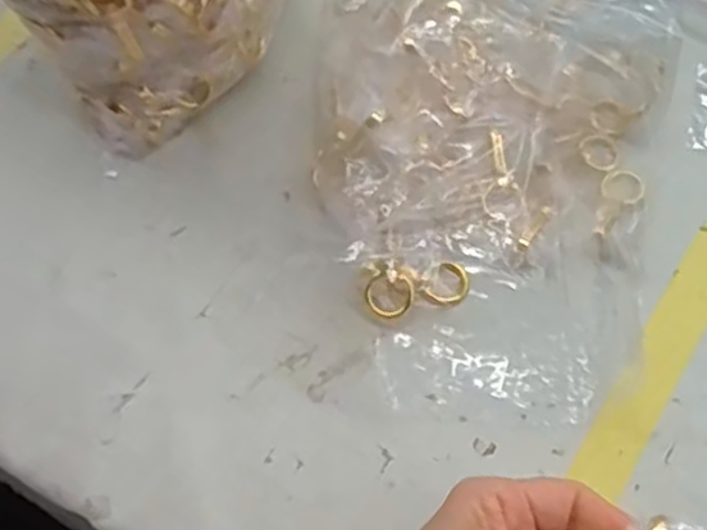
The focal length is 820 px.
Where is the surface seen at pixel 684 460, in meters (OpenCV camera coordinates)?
(0.142, 0.084, 0.331)

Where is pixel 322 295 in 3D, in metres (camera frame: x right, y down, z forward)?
(-0.013, 0.015, 0.391)

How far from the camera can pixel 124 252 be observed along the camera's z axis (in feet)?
1.386

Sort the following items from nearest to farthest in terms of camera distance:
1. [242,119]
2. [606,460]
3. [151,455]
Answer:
[606,460] → [151,455] → [242,119]

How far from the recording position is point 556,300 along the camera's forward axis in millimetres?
372

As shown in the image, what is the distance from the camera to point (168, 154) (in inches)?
17.65

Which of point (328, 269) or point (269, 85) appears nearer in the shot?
point (328, 269)

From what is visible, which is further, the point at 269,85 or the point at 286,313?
the point at 269,85

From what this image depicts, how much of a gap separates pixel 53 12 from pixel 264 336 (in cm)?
16.7

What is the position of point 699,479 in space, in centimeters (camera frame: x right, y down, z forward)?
(14.7, 9.1, 32.6)

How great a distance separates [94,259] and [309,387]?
126mm

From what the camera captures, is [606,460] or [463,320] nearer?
[606,460]

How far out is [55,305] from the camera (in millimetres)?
410

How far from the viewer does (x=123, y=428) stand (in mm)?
376

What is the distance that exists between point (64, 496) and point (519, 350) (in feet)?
0.673

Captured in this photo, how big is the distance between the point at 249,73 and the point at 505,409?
0.220 meters

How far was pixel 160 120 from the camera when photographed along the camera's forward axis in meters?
0.439

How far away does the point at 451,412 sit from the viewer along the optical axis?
357mm

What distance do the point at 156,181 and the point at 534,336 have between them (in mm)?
208

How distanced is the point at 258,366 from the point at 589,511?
166 mm

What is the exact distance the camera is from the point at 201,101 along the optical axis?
44.2 centimetres

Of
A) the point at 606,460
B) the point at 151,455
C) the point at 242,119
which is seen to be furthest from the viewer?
the point at 242,119

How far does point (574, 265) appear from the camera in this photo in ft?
1.230
